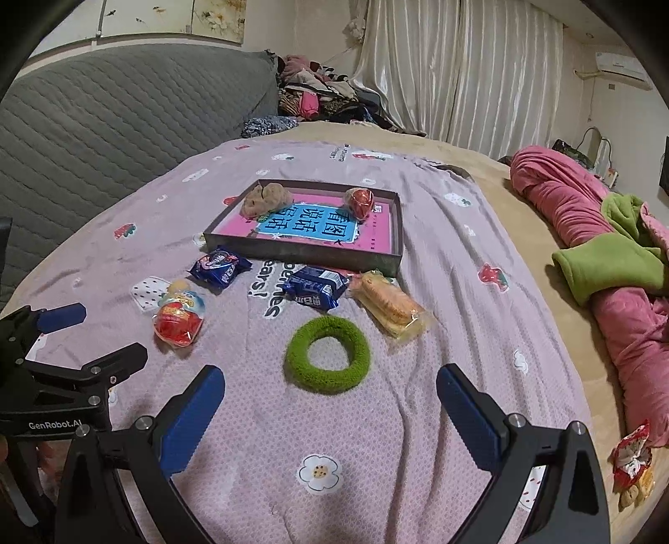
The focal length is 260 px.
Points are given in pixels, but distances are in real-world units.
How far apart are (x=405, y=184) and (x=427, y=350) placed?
462mm

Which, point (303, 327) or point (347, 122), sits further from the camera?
point (347, 122)

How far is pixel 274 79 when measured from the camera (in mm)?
1275

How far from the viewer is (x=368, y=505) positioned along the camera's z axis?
0.142 meters

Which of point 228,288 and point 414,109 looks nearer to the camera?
point 228,288

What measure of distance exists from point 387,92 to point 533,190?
203.6 centimetres

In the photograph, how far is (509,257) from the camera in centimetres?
40.1

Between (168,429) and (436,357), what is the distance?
0.241 meters

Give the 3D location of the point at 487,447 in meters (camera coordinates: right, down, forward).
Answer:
(0.051, 0.050, 0.061)

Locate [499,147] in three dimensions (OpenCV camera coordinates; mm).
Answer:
(1804, -1569, 2011)

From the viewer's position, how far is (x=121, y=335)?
0.230m

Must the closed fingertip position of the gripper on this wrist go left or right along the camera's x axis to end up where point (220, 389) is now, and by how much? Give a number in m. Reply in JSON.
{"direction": "left", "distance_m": 0.053}

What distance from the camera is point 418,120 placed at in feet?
6.700

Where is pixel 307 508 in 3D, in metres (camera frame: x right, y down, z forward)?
(-0.018, 0.158, 0.138)

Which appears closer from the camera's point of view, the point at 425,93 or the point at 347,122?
the point at 347,122

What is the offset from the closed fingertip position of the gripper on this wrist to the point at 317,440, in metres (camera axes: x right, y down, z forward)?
(-0.012, 0.080, 0.050)

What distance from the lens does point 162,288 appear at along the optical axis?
0.294 metres

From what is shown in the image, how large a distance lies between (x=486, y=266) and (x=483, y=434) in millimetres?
368

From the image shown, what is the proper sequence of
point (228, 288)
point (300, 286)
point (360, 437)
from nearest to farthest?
point (360, 437) → point (300, 286) → point (228, 288)

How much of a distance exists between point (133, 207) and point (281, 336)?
541mm

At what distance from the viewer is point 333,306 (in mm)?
275

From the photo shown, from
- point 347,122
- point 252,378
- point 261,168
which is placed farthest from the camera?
point 347,122

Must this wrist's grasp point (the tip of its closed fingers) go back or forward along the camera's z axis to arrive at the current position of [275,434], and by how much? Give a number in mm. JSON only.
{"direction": "forward", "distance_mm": 49}

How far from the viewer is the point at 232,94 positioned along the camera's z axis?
37.31 inches

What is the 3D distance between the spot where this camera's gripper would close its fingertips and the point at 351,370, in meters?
0.090

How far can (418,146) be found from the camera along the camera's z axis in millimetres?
1089

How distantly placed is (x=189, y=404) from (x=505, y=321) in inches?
13.58
